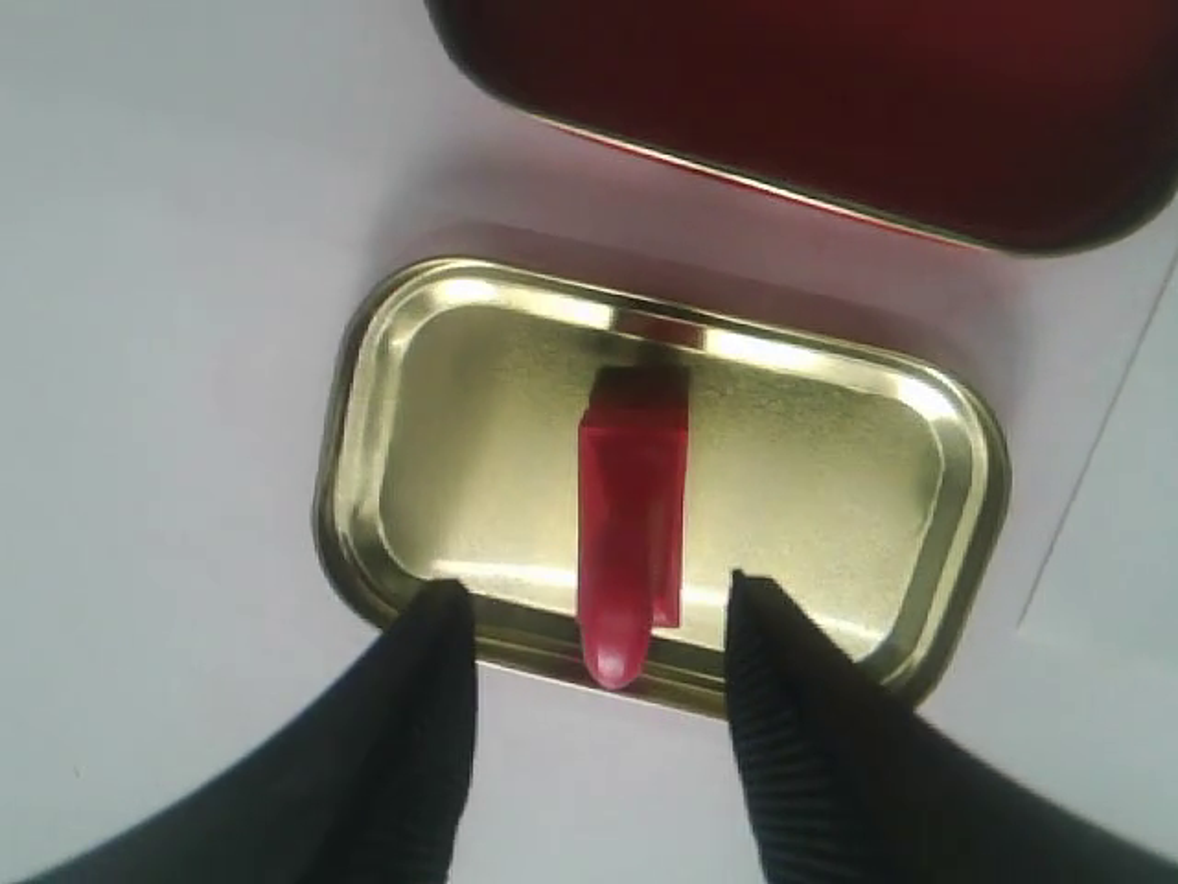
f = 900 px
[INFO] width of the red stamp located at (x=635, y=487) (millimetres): 19
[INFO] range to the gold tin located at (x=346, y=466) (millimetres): 194
